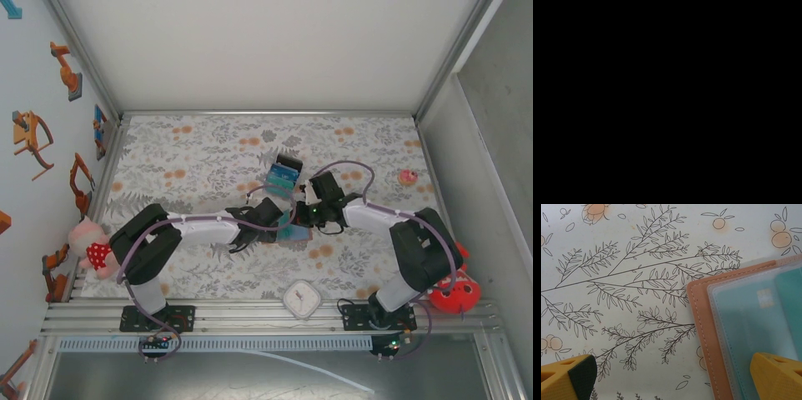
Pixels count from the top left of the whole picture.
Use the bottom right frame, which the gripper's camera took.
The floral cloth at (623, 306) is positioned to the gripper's left.
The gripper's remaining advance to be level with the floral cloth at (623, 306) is 2.9 centimeters.
